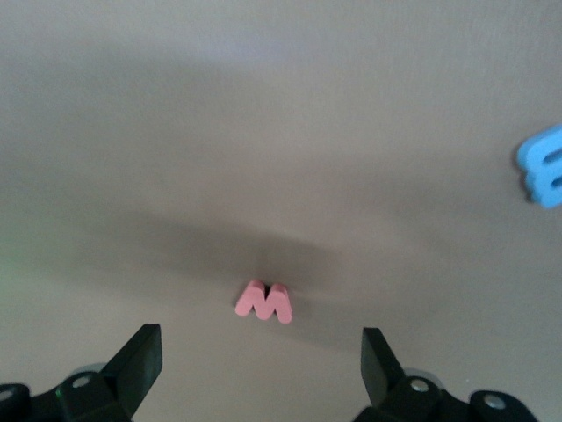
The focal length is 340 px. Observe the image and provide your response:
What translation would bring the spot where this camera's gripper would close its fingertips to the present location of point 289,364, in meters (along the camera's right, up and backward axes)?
(0.014, -0.044, -0.077)

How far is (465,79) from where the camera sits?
0.156 metres

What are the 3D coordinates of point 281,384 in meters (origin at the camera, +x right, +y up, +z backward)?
(-0.002, -0.126, -0.251)

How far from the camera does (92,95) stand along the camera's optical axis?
175 mm

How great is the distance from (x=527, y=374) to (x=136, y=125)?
0.949 feet

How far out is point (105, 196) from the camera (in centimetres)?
19.9

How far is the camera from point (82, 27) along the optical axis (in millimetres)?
162

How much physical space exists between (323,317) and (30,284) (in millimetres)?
202

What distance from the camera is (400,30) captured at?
15.0 centimetres

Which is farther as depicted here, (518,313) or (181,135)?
(518,313)

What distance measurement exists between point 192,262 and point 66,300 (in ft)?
0.335

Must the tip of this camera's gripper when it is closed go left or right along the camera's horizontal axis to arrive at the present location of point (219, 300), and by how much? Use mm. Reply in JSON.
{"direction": "left", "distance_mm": 32}

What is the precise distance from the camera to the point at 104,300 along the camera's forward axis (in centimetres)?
23.2

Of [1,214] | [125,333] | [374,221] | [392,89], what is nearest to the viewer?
[392,89]

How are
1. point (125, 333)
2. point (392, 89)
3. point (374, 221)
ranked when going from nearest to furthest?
point (392, 89) → point (374, 221) → point (125, 333)

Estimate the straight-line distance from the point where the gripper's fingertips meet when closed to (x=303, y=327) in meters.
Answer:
0.068

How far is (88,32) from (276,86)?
94mm

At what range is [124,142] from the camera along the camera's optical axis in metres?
0.184

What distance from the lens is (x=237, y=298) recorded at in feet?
0.726

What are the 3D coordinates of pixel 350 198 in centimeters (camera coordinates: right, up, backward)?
(3.6, 0.9, -18.5)

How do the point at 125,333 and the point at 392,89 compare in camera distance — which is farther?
the point at 125,333

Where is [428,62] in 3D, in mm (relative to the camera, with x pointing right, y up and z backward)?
(66, 69, -155)

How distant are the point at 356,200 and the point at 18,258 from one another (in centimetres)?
22.2

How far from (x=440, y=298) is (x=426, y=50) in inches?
5.52

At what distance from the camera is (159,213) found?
200mm

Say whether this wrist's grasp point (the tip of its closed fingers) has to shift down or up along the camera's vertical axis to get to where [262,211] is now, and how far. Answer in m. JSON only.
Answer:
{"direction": "up", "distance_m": 0.064}
